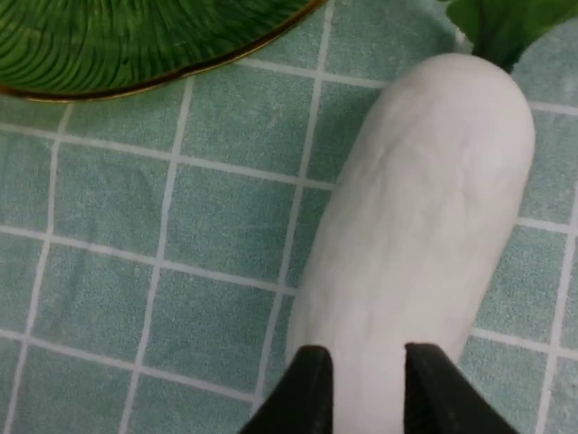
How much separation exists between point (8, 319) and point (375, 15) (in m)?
0.184

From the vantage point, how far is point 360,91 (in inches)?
9.25

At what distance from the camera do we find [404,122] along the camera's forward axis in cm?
18.1

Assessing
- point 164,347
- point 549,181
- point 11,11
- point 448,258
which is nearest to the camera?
point 448,258

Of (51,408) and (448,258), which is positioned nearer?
(448,258)

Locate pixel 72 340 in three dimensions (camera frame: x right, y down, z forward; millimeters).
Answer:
(-82, 47, 253)

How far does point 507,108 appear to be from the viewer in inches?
7.15

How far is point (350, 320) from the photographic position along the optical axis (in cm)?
17.8

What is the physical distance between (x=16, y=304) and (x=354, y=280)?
0.494ft

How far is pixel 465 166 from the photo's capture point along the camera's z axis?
0.175 metres

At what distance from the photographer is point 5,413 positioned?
0.259m

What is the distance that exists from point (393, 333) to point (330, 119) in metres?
0.093

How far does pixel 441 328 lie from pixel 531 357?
0.051 metres

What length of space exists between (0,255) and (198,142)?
0.093 meters

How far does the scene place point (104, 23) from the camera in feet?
0.837

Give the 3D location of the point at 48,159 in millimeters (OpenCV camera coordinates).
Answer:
(-94, -23, 263)

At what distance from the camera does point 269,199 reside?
0.788 feet

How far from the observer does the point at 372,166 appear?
0.181m

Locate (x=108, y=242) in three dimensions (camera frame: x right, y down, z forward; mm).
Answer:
(-69, 10, 254)

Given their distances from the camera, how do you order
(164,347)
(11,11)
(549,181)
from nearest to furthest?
(549,181) < (164,347) < (11,11)

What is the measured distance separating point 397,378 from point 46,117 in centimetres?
17.5

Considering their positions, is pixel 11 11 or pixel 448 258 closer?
pixel 448 258

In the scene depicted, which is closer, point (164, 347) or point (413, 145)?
point (413, 145)
